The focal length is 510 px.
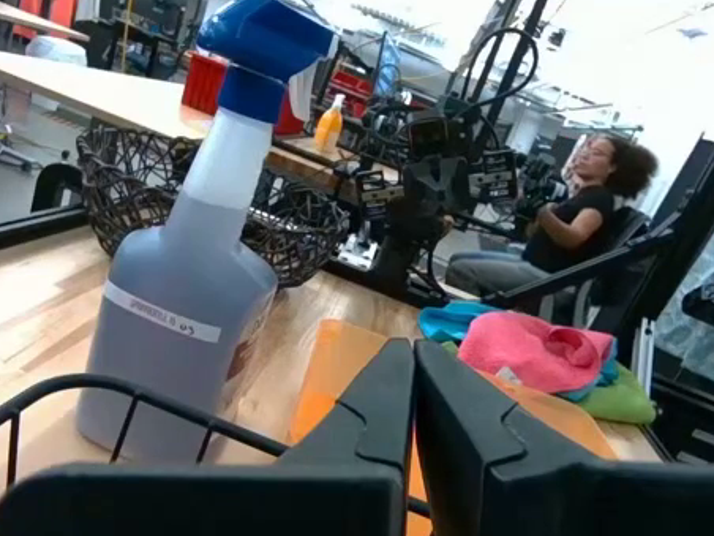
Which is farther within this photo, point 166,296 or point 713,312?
point 713,312

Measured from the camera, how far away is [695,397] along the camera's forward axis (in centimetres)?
77.5

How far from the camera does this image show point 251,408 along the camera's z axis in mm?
402

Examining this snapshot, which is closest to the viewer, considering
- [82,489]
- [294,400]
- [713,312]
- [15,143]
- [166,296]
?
[82,489]

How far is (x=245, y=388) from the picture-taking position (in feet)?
1.395

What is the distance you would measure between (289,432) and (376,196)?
0.336 meters

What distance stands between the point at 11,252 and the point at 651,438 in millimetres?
742

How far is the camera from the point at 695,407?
752mm

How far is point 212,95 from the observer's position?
6.757 ft

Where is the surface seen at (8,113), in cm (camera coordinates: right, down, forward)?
(-233.4, -103.8, 347.5)

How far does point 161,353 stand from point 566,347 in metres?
0.558

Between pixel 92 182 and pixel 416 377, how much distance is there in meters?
0.518

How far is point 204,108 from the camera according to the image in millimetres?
2078

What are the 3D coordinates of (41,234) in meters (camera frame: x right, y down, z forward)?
(-0.331, -0.035, 0.544)

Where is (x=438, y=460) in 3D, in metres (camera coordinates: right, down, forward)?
(0.013, 0.031, 0.082)

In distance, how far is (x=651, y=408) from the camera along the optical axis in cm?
64.5

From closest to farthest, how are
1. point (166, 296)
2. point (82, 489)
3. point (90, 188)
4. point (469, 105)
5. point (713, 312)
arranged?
1. point (82, 489)
2. point (166, 296)
3. point (90, 188)
4. point (469, 105)
5. point (713, 312)

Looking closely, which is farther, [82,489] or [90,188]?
[90,188]

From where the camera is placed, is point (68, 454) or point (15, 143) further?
point (15, 143)

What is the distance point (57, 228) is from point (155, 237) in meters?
0.361

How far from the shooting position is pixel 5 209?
2.597 m

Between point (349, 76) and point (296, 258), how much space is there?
3.297 meters

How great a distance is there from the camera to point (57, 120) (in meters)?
3.992
